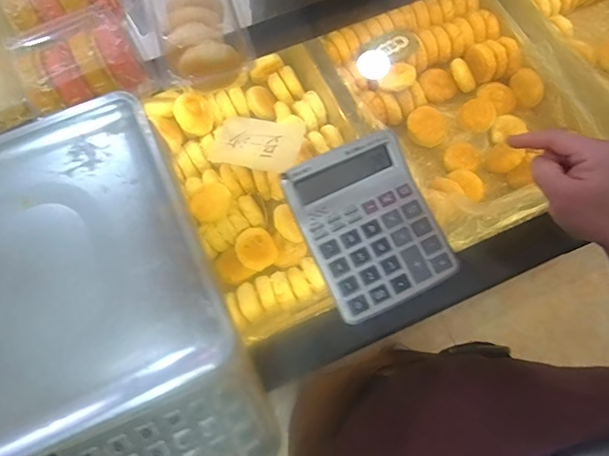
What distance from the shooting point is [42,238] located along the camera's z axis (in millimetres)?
354

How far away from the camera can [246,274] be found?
679mm

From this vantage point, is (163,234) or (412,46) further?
(412,46)

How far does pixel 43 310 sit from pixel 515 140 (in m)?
0.450

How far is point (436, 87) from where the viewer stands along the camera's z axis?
0.823 m

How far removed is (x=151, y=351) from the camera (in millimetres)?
320

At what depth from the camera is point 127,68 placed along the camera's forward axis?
46.3 centimetres

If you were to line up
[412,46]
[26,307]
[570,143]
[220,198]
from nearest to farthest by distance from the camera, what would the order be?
[26,307] → [570,143] → [220,198] → [412,46]

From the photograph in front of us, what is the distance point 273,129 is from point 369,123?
15.8 centimetres

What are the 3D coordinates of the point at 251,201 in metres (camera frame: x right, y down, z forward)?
(-0.088, -0.044, 0.724)

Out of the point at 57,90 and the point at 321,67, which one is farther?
the point at 321,67

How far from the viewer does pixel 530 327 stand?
147.7 cm

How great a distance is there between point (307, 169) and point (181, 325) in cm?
20.1

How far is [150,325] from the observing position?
0.327m

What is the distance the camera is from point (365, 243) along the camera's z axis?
44.7 centimetres

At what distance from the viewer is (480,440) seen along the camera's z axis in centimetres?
29.7

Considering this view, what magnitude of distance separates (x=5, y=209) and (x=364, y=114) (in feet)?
1.728

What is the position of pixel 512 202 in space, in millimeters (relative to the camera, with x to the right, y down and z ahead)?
(319, -39, 667)

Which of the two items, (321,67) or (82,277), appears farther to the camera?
(321,67)

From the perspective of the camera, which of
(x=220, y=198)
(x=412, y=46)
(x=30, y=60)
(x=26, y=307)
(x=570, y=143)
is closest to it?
(x=26, y=307)

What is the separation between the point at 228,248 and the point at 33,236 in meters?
0.360

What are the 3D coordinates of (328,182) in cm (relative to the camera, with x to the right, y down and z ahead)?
(2.5, -4.7, 45.4)

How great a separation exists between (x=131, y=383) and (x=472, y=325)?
4.578 feet
